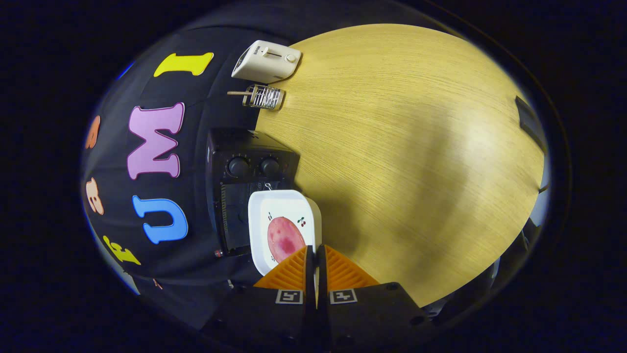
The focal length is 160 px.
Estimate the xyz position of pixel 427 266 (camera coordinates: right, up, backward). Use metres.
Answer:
(0.178, -0.156, -0.179)

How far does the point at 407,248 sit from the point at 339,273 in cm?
17.8

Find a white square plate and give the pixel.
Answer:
[262,208]

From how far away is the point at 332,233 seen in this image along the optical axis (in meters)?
0.321

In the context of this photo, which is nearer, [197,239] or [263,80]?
[263,80]

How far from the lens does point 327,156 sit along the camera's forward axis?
0.993ft

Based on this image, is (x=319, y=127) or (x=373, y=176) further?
(x=319, y=127)

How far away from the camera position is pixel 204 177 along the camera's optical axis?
61.6 centimetres

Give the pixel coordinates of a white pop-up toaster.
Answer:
(267,61)

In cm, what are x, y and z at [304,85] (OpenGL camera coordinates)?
(-3.3, 27.1, -31.9)

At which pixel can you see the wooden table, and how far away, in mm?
(416, 162), 190 mm

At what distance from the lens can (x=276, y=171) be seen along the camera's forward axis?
1.021 feet

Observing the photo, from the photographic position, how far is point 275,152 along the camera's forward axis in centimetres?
30.2

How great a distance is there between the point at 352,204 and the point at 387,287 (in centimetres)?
21.7

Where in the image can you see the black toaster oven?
[245,146]

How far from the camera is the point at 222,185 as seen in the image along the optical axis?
0.854 feet

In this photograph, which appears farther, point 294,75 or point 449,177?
point 294,75

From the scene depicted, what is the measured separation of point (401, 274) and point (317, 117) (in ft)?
1.265

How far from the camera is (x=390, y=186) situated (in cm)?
22.4

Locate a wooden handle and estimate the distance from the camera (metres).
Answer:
(238, 93), 0.352 metres

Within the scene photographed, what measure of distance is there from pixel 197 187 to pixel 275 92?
596mm

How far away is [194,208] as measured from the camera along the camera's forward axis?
628 mm
